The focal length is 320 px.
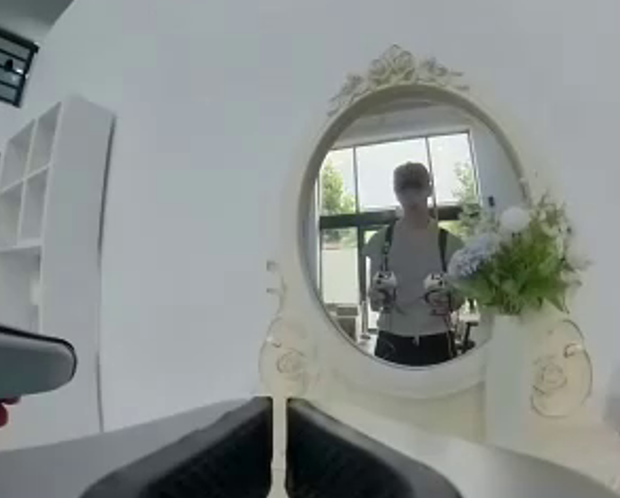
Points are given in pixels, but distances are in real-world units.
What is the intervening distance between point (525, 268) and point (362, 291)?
308 millimetres

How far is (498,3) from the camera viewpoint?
54.9 centimetres

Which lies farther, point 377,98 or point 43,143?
point 43,143

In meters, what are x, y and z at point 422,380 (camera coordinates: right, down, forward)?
(0.207, 0.241, 0.556)

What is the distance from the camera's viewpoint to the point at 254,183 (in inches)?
29.49

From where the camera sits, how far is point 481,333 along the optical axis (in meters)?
0.508

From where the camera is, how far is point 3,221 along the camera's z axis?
1.081 m

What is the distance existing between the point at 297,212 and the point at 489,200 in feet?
1.279

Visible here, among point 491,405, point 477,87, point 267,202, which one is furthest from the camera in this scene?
point 267,202

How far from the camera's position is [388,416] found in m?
0.565

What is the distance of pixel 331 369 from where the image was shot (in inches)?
24.71

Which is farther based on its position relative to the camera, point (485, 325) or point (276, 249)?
point (276, 249)

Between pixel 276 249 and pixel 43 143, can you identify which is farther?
pixel 43 143

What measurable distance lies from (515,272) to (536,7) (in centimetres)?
59.9

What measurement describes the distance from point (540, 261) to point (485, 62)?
1.397 feet

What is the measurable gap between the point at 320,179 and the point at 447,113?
0.300 metres

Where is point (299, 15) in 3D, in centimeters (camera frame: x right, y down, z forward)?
(-2.1, -62.6, 74.4)

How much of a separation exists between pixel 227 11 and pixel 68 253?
97.1 cm

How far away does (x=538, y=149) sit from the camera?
20.27 inches

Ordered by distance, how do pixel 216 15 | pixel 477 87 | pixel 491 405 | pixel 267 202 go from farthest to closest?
pixel 216 15 > pixel 267 202 > pixel 477 87 > pixel 491 405

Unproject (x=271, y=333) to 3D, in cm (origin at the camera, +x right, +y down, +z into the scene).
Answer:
(-8.3, 18.7, 69.0)

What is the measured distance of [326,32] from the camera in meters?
0.704

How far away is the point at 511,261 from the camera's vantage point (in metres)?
0.425
